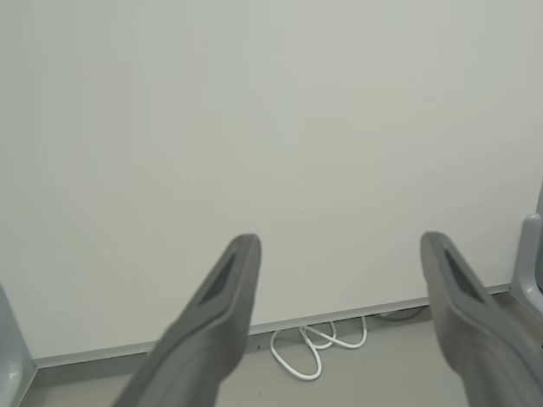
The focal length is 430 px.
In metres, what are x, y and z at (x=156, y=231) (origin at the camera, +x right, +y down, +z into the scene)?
(-0.176, 0.045, 0.710)

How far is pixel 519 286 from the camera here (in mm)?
810

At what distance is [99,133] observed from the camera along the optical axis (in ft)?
2.119

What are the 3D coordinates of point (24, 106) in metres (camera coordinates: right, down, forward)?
(-0.322, -0.128, 0.625)

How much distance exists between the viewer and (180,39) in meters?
0.605

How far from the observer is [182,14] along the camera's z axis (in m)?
0.593

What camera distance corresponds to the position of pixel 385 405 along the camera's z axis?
0.685 meters

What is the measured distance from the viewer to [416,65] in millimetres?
637

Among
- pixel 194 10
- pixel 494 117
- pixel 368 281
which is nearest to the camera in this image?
pixel 194 10

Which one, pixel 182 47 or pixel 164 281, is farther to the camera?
pixel 164 281

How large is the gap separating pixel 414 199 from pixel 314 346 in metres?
0.352

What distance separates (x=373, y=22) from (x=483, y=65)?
201 mm

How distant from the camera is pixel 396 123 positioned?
671 millimetres

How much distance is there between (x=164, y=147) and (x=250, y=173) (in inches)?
5.12

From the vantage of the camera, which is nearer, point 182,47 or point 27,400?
point 182,47

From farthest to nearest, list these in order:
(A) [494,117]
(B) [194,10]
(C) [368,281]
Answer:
(C) [368,281]
(A) [494,117]
(B) [194,10]

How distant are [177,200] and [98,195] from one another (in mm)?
110

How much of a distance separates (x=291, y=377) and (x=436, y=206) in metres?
0.412

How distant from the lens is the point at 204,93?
0.634m

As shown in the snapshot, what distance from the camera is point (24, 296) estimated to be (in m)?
0.733

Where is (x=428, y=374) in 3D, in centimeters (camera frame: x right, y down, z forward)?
(28.5, 31.6, 73.0)

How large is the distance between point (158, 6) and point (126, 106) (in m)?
0.140

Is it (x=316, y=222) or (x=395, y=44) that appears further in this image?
(x=316, y=222)
